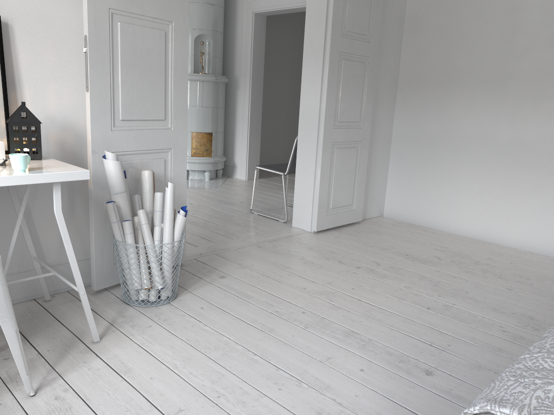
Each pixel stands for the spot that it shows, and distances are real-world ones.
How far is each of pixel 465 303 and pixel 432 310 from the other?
259 millimetres

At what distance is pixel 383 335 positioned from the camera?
234 centimetres

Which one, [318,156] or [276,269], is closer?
[276,269]

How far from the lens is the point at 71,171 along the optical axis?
1878mm

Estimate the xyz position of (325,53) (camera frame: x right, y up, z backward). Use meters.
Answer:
(0.38, 1.20, -3.79)

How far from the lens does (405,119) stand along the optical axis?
4.59 m

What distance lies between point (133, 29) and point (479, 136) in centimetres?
298

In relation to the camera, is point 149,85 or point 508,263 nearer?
point 149,85

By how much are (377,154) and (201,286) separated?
2.47 metres

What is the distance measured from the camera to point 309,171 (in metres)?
4.03

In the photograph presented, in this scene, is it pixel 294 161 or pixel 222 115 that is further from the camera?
pixel 222 115

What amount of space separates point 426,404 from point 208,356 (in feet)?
2.97

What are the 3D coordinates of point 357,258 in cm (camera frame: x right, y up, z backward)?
(59, -38, -348)

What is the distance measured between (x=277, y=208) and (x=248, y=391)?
3.15m

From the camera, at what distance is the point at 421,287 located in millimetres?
2989

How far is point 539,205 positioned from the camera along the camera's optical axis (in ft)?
12.6

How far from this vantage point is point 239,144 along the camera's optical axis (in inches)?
255

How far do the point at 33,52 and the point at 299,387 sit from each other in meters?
1.97

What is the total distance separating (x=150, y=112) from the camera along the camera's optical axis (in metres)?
2.69

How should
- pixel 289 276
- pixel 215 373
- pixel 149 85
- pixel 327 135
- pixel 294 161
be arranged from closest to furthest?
1. pixel 215 373
2. pixel 149 85
3. pixel 289 276
4. pixel 327 135
5. pixel 294 161

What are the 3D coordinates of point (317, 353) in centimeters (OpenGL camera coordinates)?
(18, -66, -214)

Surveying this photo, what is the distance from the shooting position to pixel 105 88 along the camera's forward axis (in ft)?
8.01

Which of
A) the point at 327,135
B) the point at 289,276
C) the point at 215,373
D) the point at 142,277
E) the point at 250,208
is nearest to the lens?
the point at 215,373
